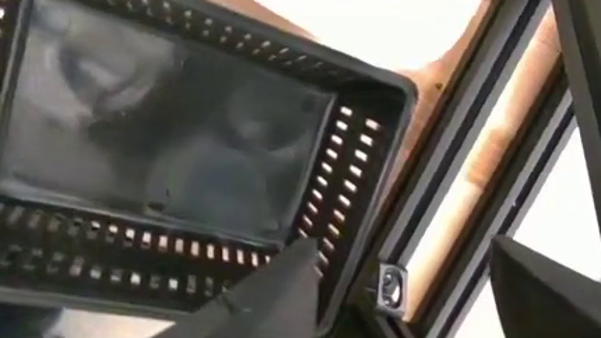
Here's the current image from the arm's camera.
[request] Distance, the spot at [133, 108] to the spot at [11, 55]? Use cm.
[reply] about 5cm
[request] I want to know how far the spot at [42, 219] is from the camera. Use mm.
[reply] about 212mm
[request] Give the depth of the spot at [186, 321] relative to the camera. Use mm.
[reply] about 68mm
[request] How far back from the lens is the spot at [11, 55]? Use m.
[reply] about 0.20m
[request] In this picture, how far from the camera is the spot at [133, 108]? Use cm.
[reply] about 21cm
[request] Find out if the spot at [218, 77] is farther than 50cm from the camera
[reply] nope
